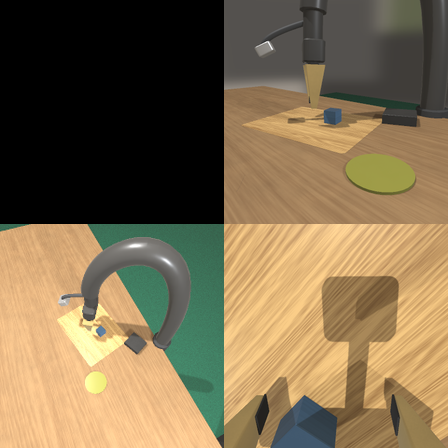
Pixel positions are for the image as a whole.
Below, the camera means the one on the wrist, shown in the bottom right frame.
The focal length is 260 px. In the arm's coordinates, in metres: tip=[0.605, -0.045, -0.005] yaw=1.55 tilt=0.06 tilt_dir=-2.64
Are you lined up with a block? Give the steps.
Block: at (305, 434)
Spot straight below the gripper: (333, 367)
Offset right in the picture ≈ -0.019 m
Offset up in the picture ≈ -0.036 m
Picture right, in the arm's axes = (cos(yaw), sin(yaw)) = (cos(1.55), sin(1.55)) = (0.021, 1.000)
Picture up, in the arm's axes = (-sin(yaw), cos(yaw)) = (-1.000, 0.021)
Move = offset right * picture right + offset up * picture up = -0.019 * (0.021, 1.000) + (-0.036) * (-1.000, 0.021) = (0.036, -0.020) m
New position = tip + move = (0.605, -0.045) + (0.036, -0.020) = (0.641, -0.065) m
Distance to move = sqrt(0.036^2 + (-0.020)^2) = 0.041 m
Lined up (within 0.02 m)? 0.041 >= 0.02, so no
